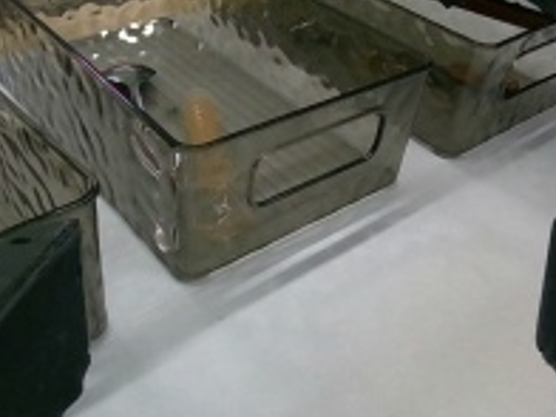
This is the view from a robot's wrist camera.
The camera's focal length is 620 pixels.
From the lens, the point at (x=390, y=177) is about thirty-five centimetres away.
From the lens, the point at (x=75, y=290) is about nine centimetres away.
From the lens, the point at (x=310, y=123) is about twenty-seven centimetres away.
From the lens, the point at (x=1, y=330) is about seven centimetres away.
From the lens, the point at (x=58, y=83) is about thirty-one centimetres away.
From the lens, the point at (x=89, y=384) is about twenty-four centimetres away.
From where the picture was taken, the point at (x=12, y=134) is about twenty-six centimetres away.
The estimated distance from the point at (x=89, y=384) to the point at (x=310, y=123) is fourteen centimetres.
